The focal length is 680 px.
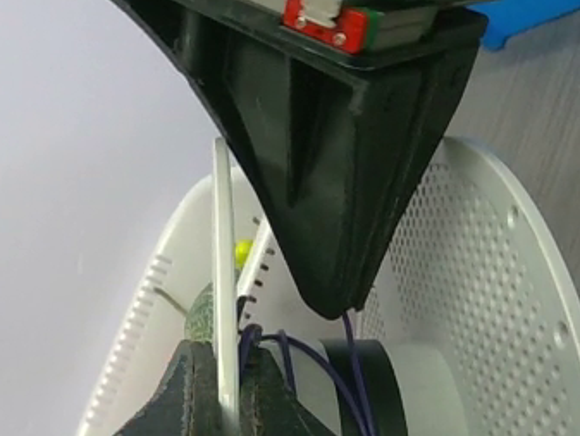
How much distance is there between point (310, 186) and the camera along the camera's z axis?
18.3 centimetres

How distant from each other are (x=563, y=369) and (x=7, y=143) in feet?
2.018

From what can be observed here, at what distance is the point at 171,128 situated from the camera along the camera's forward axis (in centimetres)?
71.4

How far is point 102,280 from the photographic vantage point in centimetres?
68.0

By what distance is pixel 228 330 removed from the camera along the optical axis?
0.392 feet

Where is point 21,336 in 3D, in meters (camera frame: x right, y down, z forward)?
(-0.266, 0.117, 0.646)

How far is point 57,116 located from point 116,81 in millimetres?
70

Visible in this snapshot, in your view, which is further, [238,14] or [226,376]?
[238,14]

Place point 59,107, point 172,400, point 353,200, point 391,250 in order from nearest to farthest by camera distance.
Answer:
point 172,400, point 353,200, point 391,250, point 59,107

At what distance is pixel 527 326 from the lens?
158 mm

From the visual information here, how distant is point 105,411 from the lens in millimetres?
643

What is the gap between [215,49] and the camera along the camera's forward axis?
185mm

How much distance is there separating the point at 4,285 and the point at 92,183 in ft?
0.437

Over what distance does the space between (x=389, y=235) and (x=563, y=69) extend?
14.64 inches

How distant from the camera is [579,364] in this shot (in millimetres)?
138

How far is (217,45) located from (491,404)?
118 mm

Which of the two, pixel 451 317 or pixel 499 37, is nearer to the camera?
pixel 451 317

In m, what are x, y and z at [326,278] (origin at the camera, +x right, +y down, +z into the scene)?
(0.010, 0.017, 0.191)

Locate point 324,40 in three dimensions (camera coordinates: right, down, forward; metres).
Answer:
(0.007, -0.036, 0.142)

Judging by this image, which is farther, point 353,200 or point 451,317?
point 451,317

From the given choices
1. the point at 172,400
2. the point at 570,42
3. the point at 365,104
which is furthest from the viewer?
the point at 570,42

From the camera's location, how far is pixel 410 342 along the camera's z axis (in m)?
0.223

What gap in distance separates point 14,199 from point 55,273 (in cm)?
8.3
